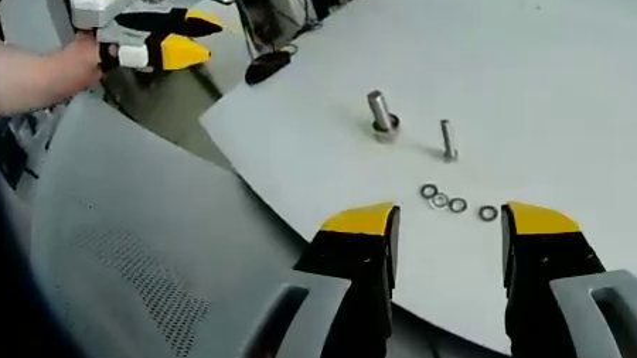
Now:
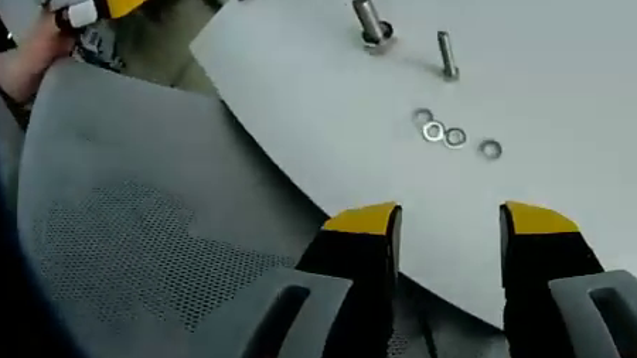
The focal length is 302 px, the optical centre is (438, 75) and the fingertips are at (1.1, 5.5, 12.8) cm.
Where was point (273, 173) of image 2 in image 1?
[290, 239]
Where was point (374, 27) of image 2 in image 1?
[384, 118]
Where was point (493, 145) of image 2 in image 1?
[490, 209]
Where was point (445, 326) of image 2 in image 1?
out of view
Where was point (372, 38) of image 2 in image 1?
[382, 128]
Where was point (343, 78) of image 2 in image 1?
[355, 161]
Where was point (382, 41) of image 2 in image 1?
[391, 130]
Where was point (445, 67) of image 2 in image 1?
[446, 150]
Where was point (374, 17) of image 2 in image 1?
[384, 110]
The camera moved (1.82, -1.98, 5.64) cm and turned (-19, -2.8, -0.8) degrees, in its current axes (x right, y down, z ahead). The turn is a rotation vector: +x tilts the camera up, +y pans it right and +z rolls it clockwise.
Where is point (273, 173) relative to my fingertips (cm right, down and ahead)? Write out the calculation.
In image 1: (290, 239)
Lens distortion: too large to triangulate
Depth ~ 26.8 cm
Right of the camera ~ -17.1 cm
Down from the camera ~ 10.2 cm
From the fingertips = (right, down, depth) - fingertips = (-17.1, 10.2, 26.8) - (1.1, 5.5, 12.8) = (-18.2, 4.7, 14.0) cm
Would the fingertips close on that exact spot? no
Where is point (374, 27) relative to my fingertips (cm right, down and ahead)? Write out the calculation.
In image 1: (384, 118)
Lens distortion: small
Corrected for the turn = (384, 118) rotated by (19, 2.8, 0.8) degrees = (399, 16)
Shift in x = 399 - 374 = 25 px
Pixels from centre = 399 - 438 = -39 px
Depth = (focal length * move right - pixels from centre * move ahead) / shift = (302 * 1.82 - (-39) * 5.64) / 25 = (549.64 - (-219.96)) / 25 = 769.6 / 25 = 30.8 cm
Right of the camera ~ -6.7 cm
Down from the camera ~ -5.1 cm
From the fingertips = (right, down, depth) - fingertips = (-6.7, -5.1, 30.8) - (1.1, 5.5, 12.8) = (-7.8, -10.6, 18.0) cm
Would the fingertips close on that exact spot? no
